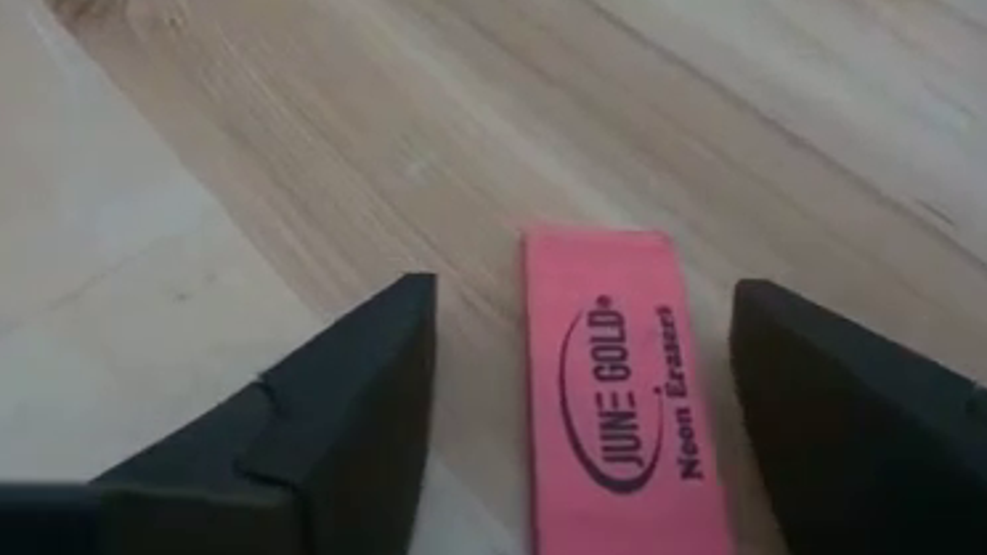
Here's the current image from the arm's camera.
Q1. What offset, measured in the gripper's frame, separates the fingertips from the pink eraser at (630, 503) in centimetres? No need to be exact.
A1. It's 0 centimeters right, 0 centimeters down and 3 centimeters back.

